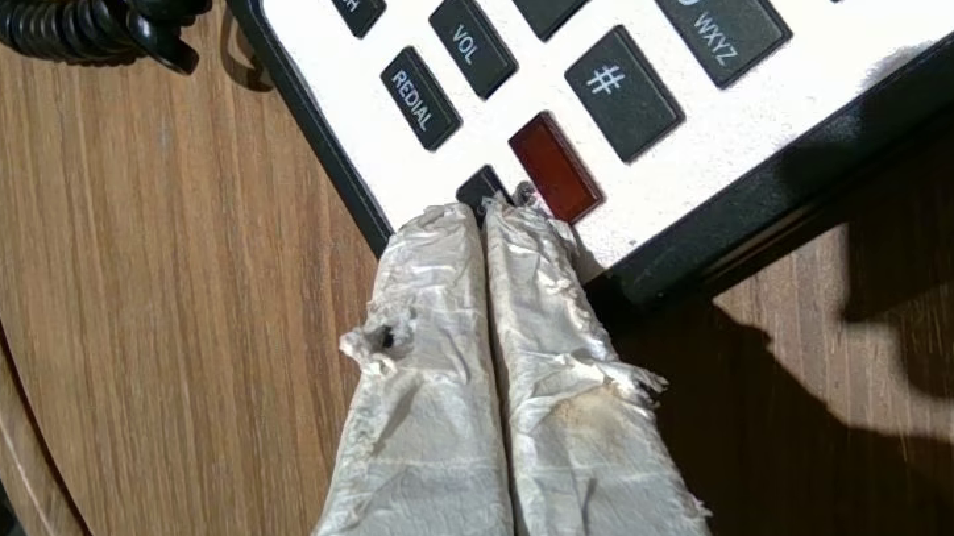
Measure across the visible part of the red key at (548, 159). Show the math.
True span: about 1.5 cm
Endpoints: (526, 125), (585, 216)
Apparent span = sqrt((585 - 526)^2 + (216 - 125)^2) = 108 px
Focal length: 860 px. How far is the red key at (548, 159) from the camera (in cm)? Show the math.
Depth = focal length * true span / apparent span = 860 * 1.5 / 108 = 11.9 cm
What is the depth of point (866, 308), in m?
0.13
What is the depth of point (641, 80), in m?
0.11
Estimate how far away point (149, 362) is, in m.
0.23
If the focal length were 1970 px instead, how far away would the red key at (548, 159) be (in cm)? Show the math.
Depth = focal length * true span / apparent span = 1970 * 1.5 / 108 = 27.4 cm
